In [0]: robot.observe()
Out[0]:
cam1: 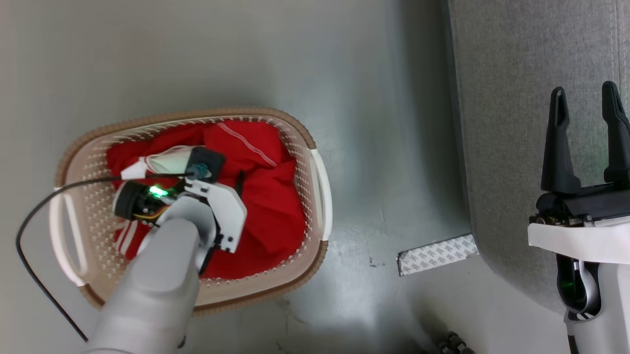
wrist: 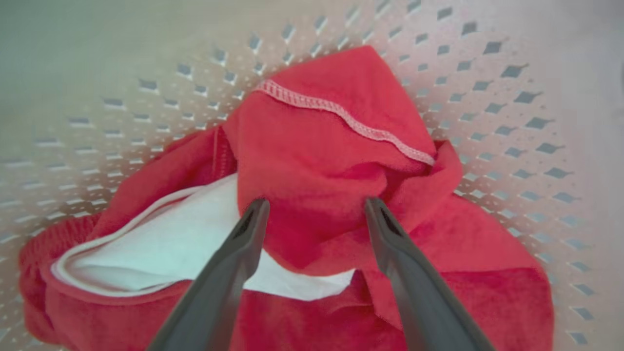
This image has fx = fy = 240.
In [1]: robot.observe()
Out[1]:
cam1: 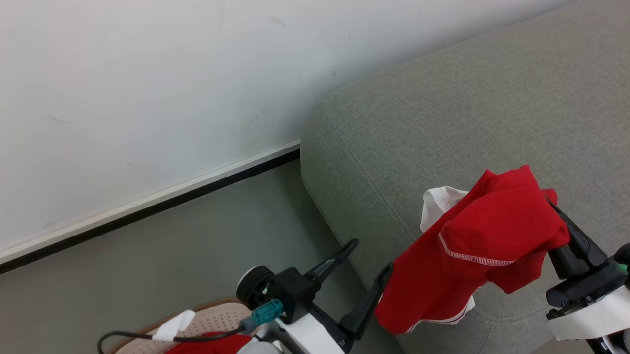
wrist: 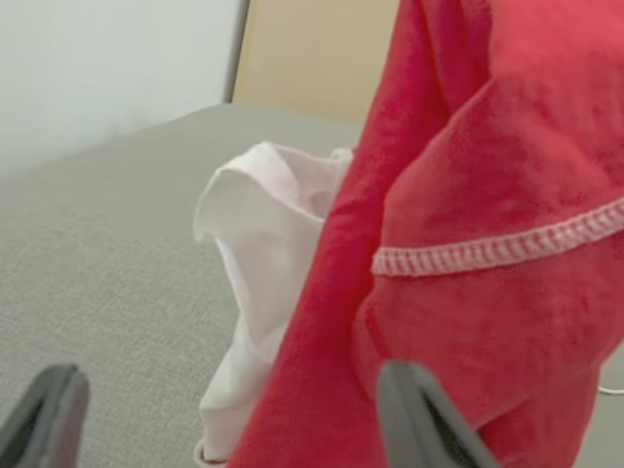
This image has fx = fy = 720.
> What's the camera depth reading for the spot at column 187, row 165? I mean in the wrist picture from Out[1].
0.768 metres
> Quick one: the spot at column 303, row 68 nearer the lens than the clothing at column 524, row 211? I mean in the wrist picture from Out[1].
no
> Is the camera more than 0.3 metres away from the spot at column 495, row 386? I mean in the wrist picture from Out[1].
no
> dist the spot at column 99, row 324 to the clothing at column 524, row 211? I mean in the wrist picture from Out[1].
0.342 metres
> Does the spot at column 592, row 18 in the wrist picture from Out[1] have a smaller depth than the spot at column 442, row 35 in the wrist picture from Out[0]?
no
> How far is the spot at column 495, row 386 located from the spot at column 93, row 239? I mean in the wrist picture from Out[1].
0.438 metres
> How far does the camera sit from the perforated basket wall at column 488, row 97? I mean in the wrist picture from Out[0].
0.105 metres
